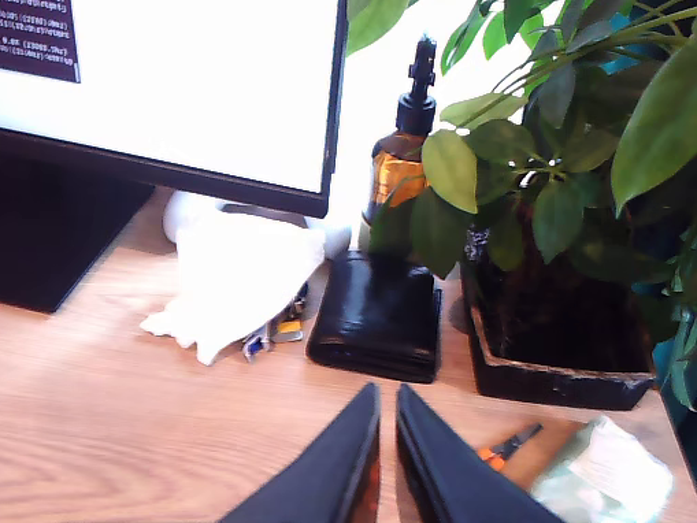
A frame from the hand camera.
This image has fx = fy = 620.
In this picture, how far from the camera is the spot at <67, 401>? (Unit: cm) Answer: Around 41.4 cm
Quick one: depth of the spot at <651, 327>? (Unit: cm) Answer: Around 46.3 cm
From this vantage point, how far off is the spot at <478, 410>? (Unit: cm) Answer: Around 43.7 cm
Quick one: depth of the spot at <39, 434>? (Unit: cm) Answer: Around 39.4 cm
